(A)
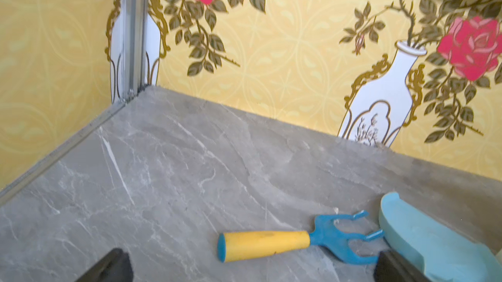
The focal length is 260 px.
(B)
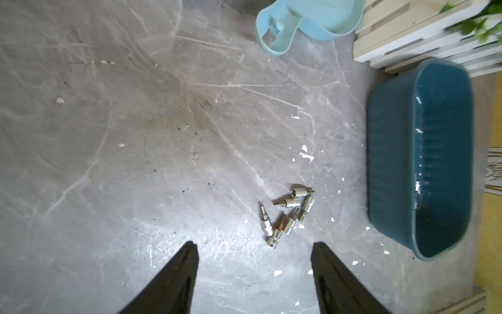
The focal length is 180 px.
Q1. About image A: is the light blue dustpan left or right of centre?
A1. right

